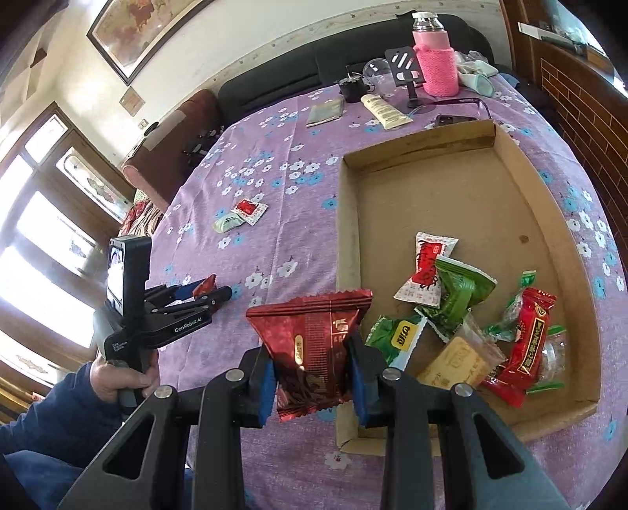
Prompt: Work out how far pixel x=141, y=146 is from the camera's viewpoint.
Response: 1087 mm.

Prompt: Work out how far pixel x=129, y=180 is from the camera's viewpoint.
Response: 1185 mm.

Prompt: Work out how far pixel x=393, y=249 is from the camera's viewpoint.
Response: 226 mm.

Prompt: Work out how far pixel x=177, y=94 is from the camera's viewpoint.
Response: 1548 mm.

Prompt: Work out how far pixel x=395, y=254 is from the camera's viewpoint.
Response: 223 mm.

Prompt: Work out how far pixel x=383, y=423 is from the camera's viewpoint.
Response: 64 mm.

